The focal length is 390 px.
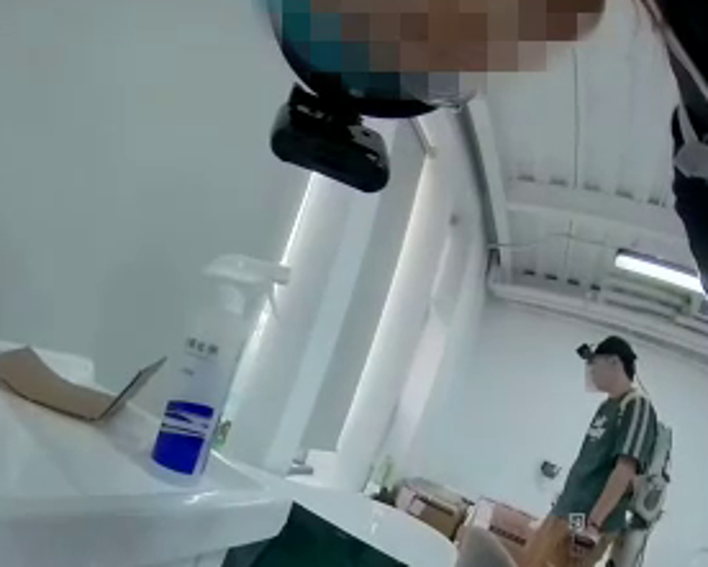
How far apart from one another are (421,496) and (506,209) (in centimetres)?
225.8

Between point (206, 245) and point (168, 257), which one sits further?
point (206, 245)

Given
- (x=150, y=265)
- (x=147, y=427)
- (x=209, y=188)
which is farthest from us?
(x=209, y=188)

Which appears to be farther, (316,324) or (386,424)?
(386,424)

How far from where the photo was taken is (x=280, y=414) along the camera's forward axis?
1.321m

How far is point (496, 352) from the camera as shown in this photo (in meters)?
4.017

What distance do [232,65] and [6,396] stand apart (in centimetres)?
115.0

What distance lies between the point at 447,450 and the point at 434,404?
0.821 metres

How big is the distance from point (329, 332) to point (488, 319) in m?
3.018

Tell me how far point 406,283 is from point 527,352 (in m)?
2.060

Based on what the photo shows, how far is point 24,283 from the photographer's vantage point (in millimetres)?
628

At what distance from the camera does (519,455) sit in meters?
3.607

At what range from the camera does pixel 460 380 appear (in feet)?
12.907

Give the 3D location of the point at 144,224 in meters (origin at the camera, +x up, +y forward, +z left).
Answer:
(0.178, 0.921, 0.512)

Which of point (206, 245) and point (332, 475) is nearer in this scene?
point (206, 245)

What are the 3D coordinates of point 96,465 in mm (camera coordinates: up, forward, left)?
(-167, 279, 235)

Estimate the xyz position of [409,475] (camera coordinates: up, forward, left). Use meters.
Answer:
(-1.519, 3.098, -0.543)

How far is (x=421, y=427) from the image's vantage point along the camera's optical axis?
3.041 metres

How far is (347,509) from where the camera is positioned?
3.026ft

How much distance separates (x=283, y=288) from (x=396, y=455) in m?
1.927

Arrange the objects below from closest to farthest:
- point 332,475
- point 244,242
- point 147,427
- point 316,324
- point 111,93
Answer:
1. point 147,427
2. point 111,93
3. point 244,242
4. point 316,324
5. point 332,475

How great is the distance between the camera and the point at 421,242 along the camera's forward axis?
2.604 meters

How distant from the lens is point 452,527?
2.473m
